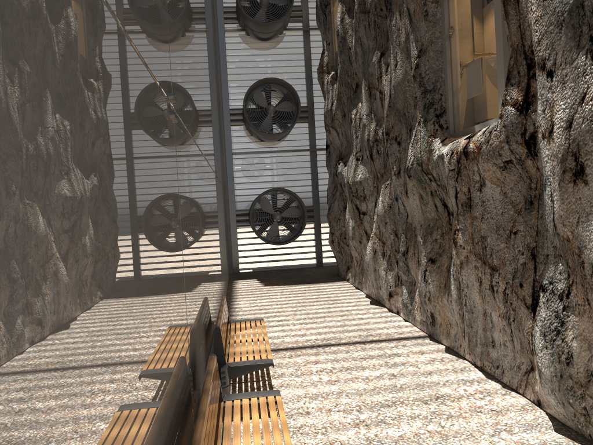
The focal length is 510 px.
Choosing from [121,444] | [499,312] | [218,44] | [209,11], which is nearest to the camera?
[121,444]

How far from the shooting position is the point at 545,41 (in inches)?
154

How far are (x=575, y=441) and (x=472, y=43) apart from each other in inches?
176

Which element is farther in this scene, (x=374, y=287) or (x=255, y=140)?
(x=255, y=140)

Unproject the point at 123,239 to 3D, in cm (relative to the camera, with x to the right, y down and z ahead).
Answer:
(-56, 6, 166)

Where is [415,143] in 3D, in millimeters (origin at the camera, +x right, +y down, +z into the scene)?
(1546, -1020, 6674)

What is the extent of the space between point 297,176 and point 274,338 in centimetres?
896

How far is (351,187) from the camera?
10.3 m

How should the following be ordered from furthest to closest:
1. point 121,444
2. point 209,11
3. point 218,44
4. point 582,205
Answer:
point 218,44
point 209,11
point 582,205
point 121,444

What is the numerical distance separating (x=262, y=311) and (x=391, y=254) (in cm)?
257

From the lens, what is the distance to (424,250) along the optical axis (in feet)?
22.6

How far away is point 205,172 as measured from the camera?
20.2 ft

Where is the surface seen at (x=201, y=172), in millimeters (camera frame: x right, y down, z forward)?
(-1024, -542, 5556)

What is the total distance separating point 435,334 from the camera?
268 inches

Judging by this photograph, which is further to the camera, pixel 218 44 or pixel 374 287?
pixel 218 44

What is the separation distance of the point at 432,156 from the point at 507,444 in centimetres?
343

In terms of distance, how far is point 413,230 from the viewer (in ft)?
25.1

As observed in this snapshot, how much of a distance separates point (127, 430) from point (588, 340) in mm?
3372

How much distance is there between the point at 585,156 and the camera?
3509mm

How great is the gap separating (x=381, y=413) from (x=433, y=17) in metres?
4.64

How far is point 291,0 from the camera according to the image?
47.4 feet

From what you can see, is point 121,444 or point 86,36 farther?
point 121,444

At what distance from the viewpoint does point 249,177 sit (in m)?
15.4
